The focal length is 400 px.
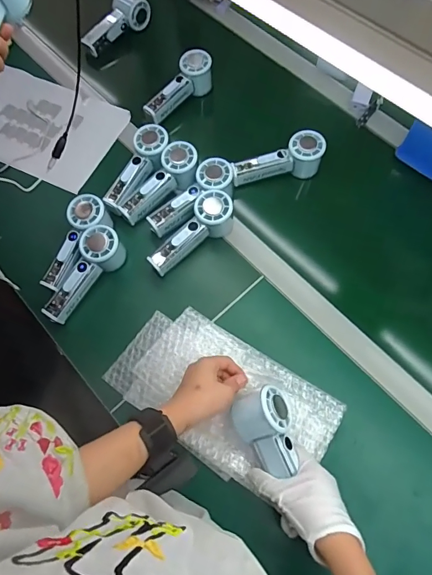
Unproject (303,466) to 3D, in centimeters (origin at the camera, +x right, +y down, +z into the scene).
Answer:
(10.1, 20.7, 47.4)

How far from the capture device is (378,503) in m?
0.520

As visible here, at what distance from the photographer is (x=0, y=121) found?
2.398 ft

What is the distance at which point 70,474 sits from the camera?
332mm

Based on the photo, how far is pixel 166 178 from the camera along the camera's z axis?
2.091 feet

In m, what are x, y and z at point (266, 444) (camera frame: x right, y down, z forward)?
(0.059, 0.187, 0.485)

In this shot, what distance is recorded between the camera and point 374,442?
0.542m

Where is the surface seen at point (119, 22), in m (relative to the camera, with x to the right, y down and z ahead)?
(-0.190, -0.523, 0.778)

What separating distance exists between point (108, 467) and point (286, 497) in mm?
202

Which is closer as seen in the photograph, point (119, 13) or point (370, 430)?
point (370, 430)

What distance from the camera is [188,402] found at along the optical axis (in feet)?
1.483

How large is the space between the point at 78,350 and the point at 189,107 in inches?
19.86

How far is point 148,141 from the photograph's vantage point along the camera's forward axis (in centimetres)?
64.4

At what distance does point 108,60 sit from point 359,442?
2.748ft

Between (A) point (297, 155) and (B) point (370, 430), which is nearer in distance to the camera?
(B) point (370, 430)

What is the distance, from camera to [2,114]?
0.744m

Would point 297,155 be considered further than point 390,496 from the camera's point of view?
Yes

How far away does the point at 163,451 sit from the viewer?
1.394 feet

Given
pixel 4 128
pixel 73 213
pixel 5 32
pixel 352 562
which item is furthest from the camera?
pixel 4 128

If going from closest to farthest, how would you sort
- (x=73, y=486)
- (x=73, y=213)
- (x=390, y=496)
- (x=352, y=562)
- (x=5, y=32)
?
(x=73, y=486)
(x=352, y=562)
(x=5, y=32)
(x=390, y=496)
(x=73, y=213)

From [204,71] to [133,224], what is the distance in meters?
0.315

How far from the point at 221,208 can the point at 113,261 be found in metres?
0.182

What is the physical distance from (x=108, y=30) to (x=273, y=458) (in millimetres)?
816
